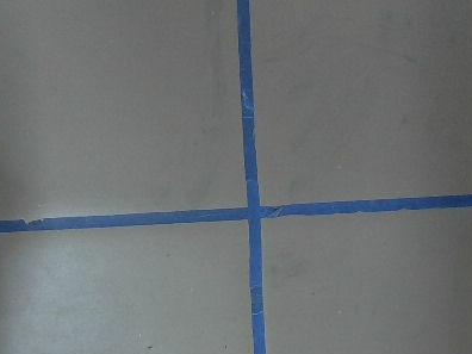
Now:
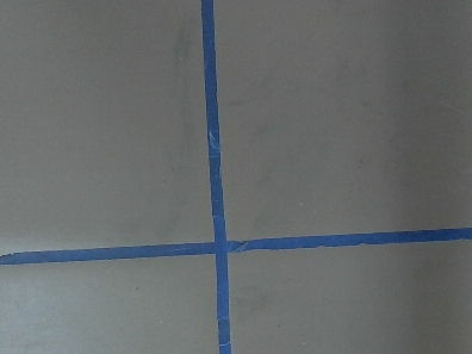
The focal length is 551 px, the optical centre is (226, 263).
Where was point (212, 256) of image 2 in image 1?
[245, 222]
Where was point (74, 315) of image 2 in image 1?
[105, 282]
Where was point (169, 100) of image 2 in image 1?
[201, 58]
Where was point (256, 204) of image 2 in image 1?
[291, 167]
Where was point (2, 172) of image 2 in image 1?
[31, 135]
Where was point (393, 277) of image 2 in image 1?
[436, 244]
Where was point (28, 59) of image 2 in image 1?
[54, 16]
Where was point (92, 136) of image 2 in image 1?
[121, 97]
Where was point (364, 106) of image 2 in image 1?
[408, 61]
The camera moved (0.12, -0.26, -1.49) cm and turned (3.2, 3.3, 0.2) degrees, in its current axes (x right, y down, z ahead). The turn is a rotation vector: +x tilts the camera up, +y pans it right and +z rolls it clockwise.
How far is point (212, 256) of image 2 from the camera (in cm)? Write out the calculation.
In image 1: (245, 222)
Lens distortion: small
Corrected for the turn = (245, 222) rotated by (-3.2, -3.3, -0.2) degrees = (213, 253)
Parallax in y = 253 - 256 = -3 px, too small to triangulate
Estimated depth: about 47.5 cm
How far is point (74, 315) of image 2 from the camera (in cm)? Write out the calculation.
In image 1: (105, 282)
Lens distortion: small
Corrected for the turn = (105, 282) rotated by (-3.2, -3.3, -0.2) degrees = (71, 314)
Parallax in x = 71 - 74 = -3 px, too small to triangulate
Estimated depth: about 47.4 cm
